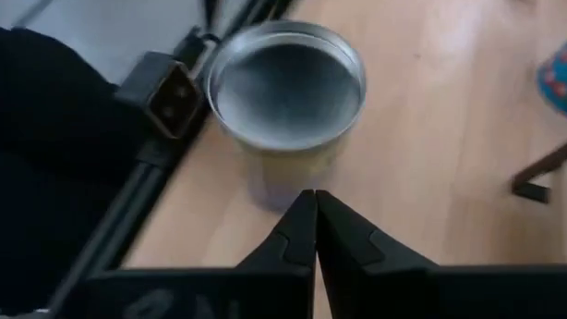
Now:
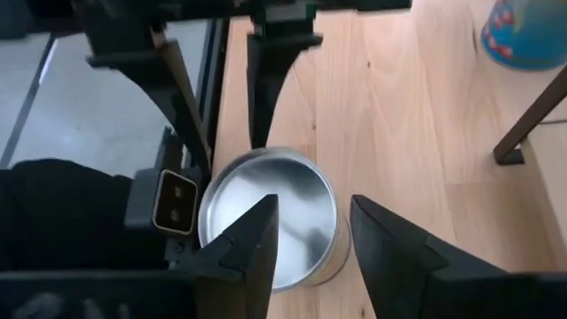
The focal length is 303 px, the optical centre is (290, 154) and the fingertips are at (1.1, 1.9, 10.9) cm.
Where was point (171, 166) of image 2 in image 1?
[185, 61]
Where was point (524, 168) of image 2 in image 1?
[541, 206]
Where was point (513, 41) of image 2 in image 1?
out of view
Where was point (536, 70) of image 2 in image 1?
out of view
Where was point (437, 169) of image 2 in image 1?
[450, 174]
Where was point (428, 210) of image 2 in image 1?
[428, 207]
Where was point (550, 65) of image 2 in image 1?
out of view
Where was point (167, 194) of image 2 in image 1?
[168, 89]
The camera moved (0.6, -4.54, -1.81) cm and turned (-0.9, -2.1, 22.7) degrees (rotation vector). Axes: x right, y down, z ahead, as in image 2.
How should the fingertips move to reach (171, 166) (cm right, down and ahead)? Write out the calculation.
In image 1: (185, 61)
Lens distortion: small
Corrected for the turn = (185, 61) rotated by (0.9, 2.1, -22.7) degrees = (168, 102)
Shift in y = 102 - 166 = -64 px
Pixels from centre = 102 - 154 = -52 px
Depth = (focal length * move down - pixels from centre * move ahead) / shift = (303 * (-4.54) - (-52) * (-1.81)) / (-64) = (-1375.62 - 94.12) / (-64) = -1469.74 / (-64) = 23.0 cm
Right of the camera = (x - centre x) * depth / focal length = (171 - 290) * 23.0 / 303 = -9.0 cm
Down from the camera = (y - centre y) * depth / focal length = (166 - 154) * 23.0 / 303 = 0.9 cm
Offset = (right, down, depth) - fingertips = (-9.0, 0.9, 23.0) - (1.1, 1.9, 10.9) = (-10.1, -1.0, 12.1) cm
Is that point where the fingertips would close? no
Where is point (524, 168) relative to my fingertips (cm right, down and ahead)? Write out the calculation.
In image 1: (541, 206)
Lens distortion: small
Corrected for the turn = (541, 206) rotated by (0.9, 2.1, -22.7) degrees = (560, 97)
Shift in y = 97 - 168 = -71 px
Pixels from centre = 97 - 154 = -57 px
Depth = (focal length * move down - pixels from centre * move ahead) / shift = (303 * (-4.54) - (-57) * (-1.81)) / (-71) = (-1375.62 - 103.17) / (-71) = -1478.79 / (-71) = 20.8 cm
Right of the camera ≈ 16.3 cm
Down from the camera ≈ 1.0 cm
Offset = (right, down, depth) - fingertips = (16.3, 1.0, 20.8) - (1.1, 1.9, 10.9) = (15.2, -0.9, 9.9) cm
Is that point where the fingertips would close? no
